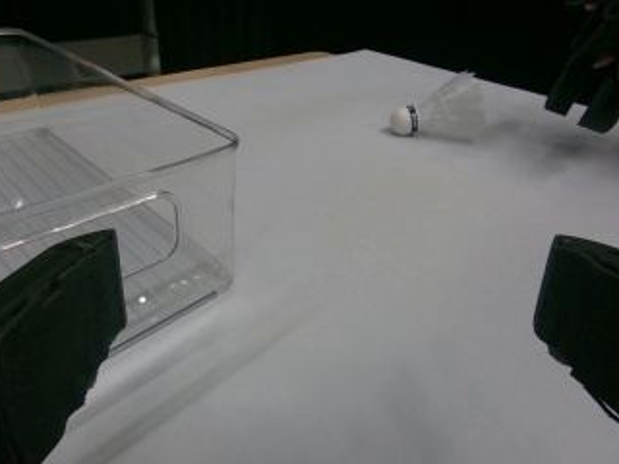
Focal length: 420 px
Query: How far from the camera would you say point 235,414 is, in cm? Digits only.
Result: 15.6
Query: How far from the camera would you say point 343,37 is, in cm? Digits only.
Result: 105.4
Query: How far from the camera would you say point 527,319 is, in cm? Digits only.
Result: 21.7
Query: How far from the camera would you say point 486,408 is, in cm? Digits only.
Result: 17.2
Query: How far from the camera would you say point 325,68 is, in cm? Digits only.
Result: 57.7
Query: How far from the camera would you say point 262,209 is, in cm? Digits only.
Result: 27.3
